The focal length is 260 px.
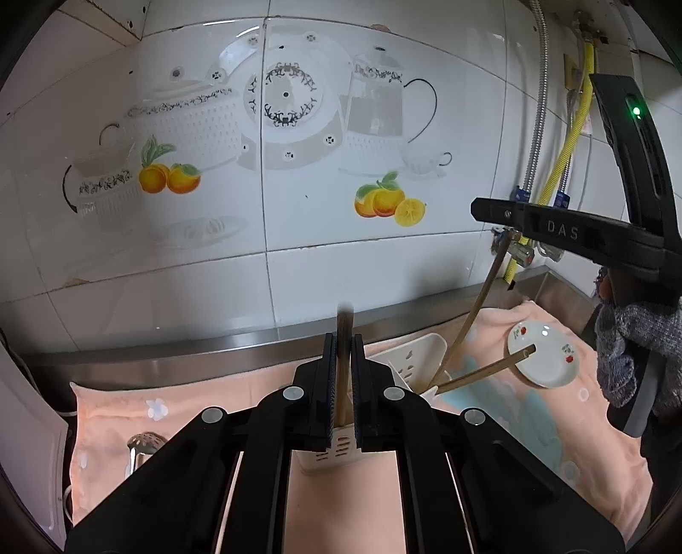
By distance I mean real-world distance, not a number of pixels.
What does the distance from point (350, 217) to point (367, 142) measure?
0.283 feet

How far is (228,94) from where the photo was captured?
17.6 centimetres

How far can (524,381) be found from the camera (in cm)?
37.7

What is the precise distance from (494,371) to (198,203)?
0.308 metres

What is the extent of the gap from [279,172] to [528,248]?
1.252 feet

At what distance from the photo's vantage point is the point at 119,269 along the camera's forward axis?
21.3 cm

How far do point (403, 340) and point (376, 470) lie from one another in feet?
0.651

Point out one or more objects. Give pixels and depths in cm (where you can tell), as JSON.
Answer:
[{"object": "white slotted utensil holder", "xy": [408, 356], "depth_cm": 29.8}, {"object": "metal utensil", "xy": [142, 443]}, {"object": "small white plate", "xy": [544, 353], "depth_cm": 41.5}, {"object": "brown chopstick", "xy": [343, 333], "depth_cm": 12.1}, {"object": "pink towel", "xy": [597, 468]}]

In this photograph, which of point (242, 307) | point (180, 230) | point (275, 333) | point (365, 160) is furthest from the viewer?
point (275, 333)

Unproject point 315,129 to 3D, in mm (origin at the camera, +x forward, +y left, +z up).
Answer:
(224, 27, 141)

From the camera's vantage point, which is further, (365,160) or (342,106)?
(365,160)

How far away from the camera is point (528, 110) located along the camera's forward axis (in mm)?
284

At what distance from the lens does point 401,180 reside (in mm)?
286

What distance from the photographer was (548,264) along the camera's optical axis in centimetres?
52.3

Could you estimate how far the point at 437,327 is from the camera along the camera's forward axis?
0.409m

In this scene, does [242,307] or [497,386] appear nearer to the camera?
[242,307]

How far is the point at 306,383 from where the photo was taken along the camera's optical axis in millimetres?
87

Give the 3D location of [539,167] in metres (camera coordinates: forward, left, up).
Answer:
(0.349, -0.356, 0.196)
